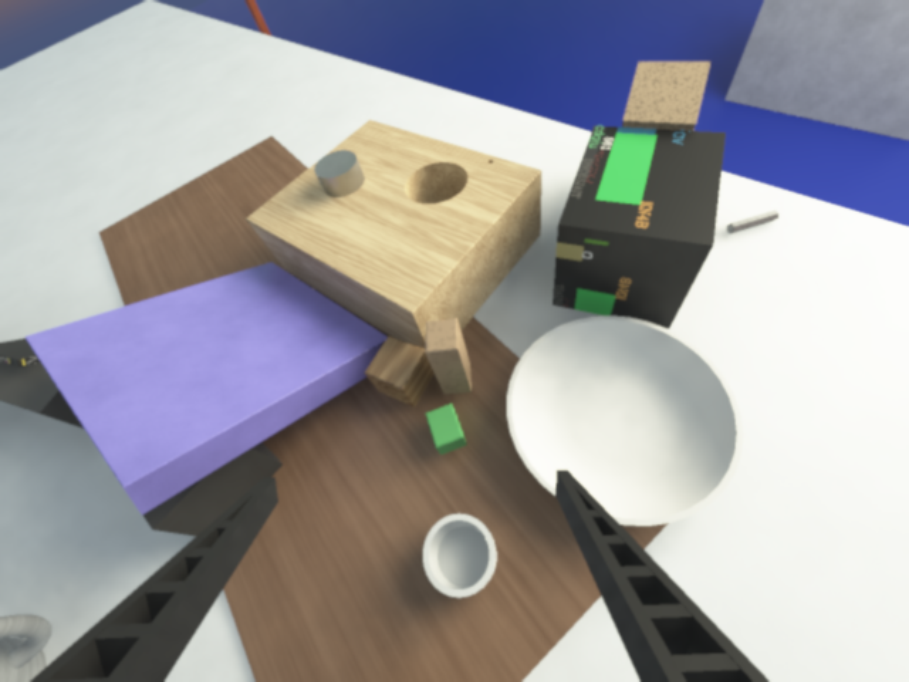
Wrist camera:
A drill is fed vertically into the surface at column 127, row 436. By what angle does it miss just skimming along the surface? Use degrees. 64
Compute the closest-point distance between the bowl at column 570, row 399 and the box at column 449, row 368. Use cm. 2.8
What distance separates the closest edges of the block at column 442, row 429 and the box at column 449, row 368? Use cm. 1.4
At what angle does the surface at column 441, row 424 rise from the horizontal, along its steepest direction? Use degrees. 0
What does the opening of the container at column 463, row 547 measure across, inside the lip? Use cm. 3.3
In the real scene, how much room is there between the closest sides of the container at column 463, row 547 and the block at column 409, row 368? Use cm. 7.9
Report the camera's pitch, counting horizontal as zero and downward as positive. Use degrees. 57
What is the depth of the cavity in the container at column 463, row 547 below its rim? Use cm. 1.8
